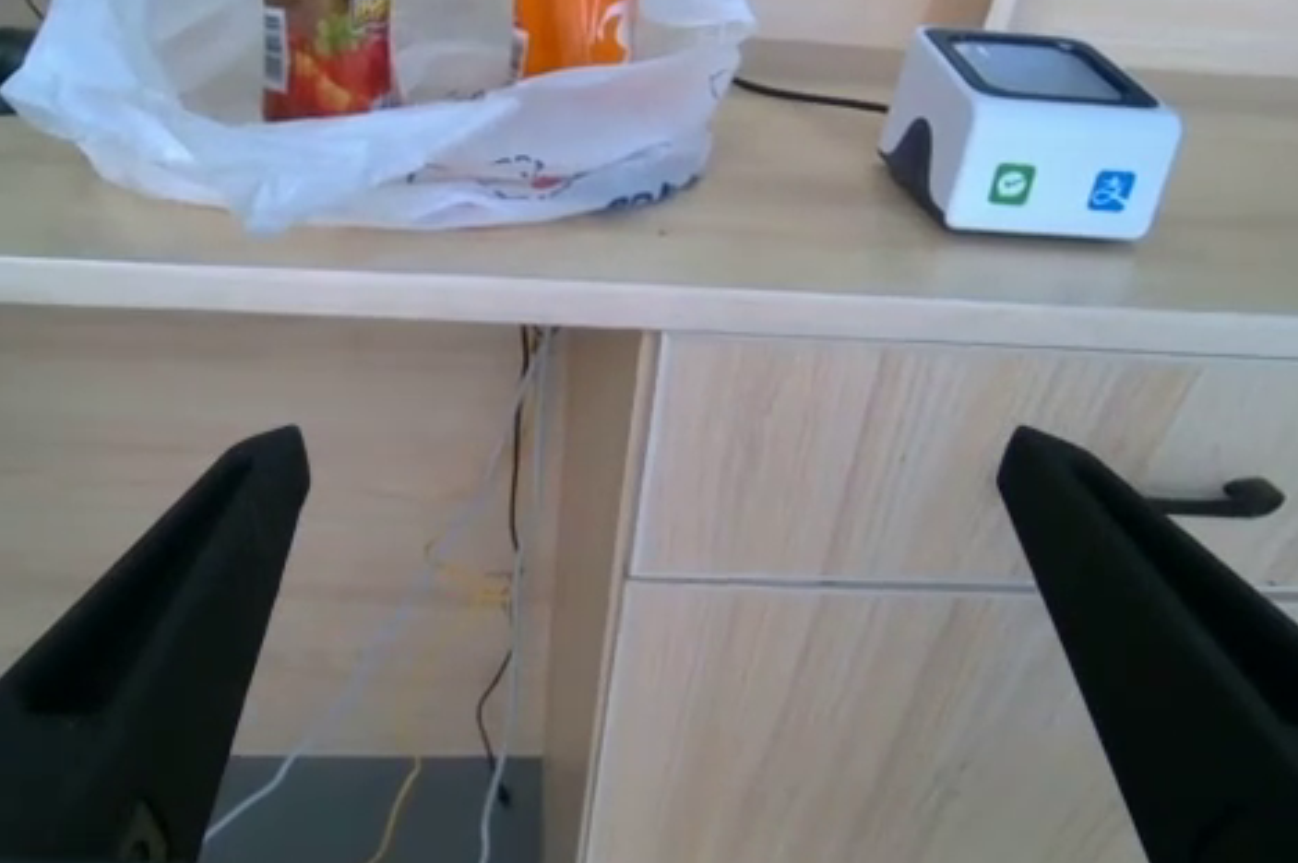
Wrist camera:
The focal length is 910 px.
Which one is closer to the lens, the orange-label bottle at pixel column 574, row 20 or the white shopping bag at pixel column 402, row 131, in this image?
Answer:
the white shopping bag
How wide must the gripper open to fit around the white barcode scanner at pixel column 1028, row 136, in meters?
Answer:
0.131 m
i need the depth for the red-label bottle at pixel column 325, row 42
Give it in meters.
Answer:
0.378 m
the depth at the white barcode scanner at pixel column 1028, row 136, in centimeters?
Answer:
38.4 cm
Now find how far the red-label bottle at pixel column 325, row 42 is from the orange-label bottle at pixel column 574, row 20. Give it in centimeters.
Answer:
11.5 cm
